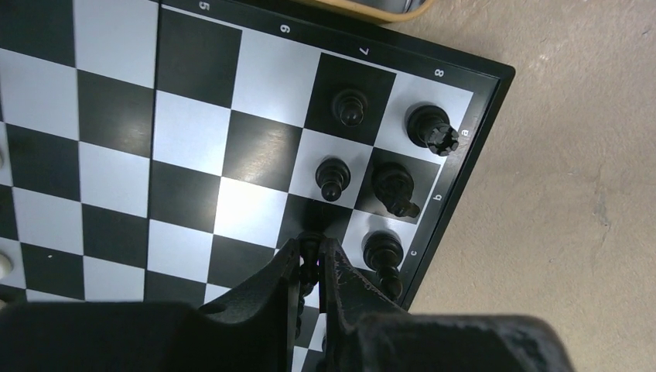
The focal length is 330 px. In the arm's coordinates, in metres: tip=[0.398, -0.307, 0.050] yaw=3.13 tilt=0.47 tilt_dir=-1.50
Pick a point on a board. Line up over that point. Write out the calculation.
Board: at (169, 131)
Where the gripper would land: (318, 229)
Gap right in the picture ≈ -0.065 m
Gap up in the picture ≈ 0.047 m
Picture right, in the arm's axes = (cos(yaw), sin(yaw)) = (cos(3.13), sin(3.13)) = (-1.000, 0.012)
Picture up, in the arm's axes = (-sin(yaw), cos(yaw)) = (-0.012, -1.000)
Move = gap right × picture right + gap up × picture up = -0.065 × (-1.000, 0.012) + 0.047 × (-0.012, -1.000) = (0.064, -0.048) m
Goal = tip + move = (0.398, -0.307) + (0.064, -0.048) = (0.462, -0.355) m
Distance to move = √(0.064² + (-0.048)²) = 0.080 m
Lined up to begin with (within 0.02 m)? 0.080 ≥ 0.02, so no
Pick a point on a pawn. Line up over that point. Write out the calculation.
Pawn: at (333, 173)
Where the gripper would land: (318, 229)
Gap right in the picture ≈ 0.008 m
Gap up in the picture ≈ 0.031 m
Picture right, in the arm's axes = (cos(yaw), sin(yaw)) = (cos(3.13), sin(3.13)) = (-1.000, 0.012)
Picture up, in the arm's axes = (-sin(yaw), cos(yaw)) = (-0.012, -1.000)
Move = gap right × picture right + gap up × picture up = 0.008 × (-1.000, 0.012) + 0.031 × (-0.012, -1.000) = (-0.008, -0.031) m
Goal = tip + move = (0.398, -0.307) + (-0.008, -0.031) = (0.390, -0.338) m
Distance to move = √((-0.008)² + (-0.031)²) = 0.032 m
Lined up to begin with (within 0.02 m)? 0.032 ≥ 0.02, so no
